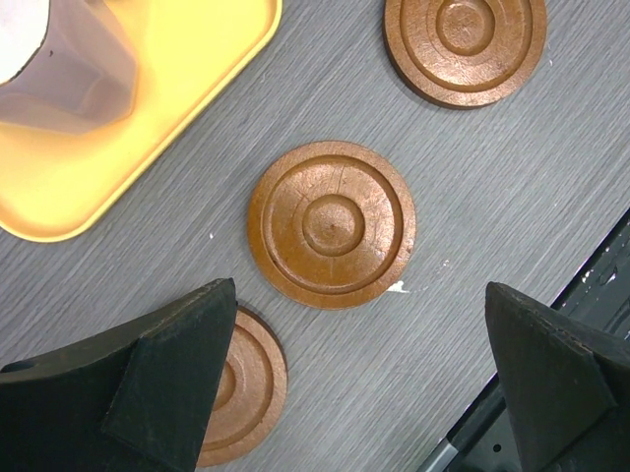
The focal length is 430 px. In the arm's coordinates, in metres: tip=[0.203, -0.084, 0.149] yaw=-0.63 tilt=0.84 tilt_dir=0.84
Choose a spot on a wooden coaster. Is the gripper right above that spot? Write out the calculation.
Wooden coaster: at (463, 43)
Spot straight below the gripper: (337, 258)
Gap right in the image ~ 0.083 m
Gap up in the image ~ 0.143 m
Image right, in the arm's axes = (cos(yaw), sin(yaw)) = (cos(-0.63), sin(-0.63)) = (0.808, -0.589)
Image up, in the arm's axes = (-sin(yaw), cos(yaw)) = (0.589, 0.808)
Move = gap right * image right + gap up * image up = 0.083 * (0.808, -0.589) + 0.143 * (0.589, 0.808) = (0.151, 0.067) m
Goal = tip + move = (0.203, -0.084) + (0.151, 0.067) = (0.354, -0.017) m
Distance to move = sqrt(0.151**2 + 0.067**2) = 0.165 m
Lined up (within 0.02 m)? 0.165 >= 0.02, so no
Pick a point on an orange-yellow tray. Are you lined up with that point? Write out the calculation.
Orange-yellow tray: at (42, 179)
Spot straight below the gripper: (337, 258)
Gap right in the image ~ -0.181 m
Gap up in the image ~ 0.049 m
Image right, in the arm's axes = (cos(yaw), sin(yaw)) = (cos(-0.63), sin(-0.63)) = (0.808, -0.589)
Image up, in the arm's axes = (-sin(yaw), cos(yaw)) = (0.589, 0.808)
Move = gap right * image right + gap up * image up = -0.181 * (0.808, -0.589) + 0.049 * (0.589, 0.808) = (-0.117, 0.146) m
Goal = tip + move = (0.203, -0.084) + (-0.117, 0.146) = (0.086, 0.062) m
Distance to move = sqrt((-0.117)**2 + 0.146**2) = 0.187 m
Lined up (within 0.02 m)? 0.187 >= 0.02, so no
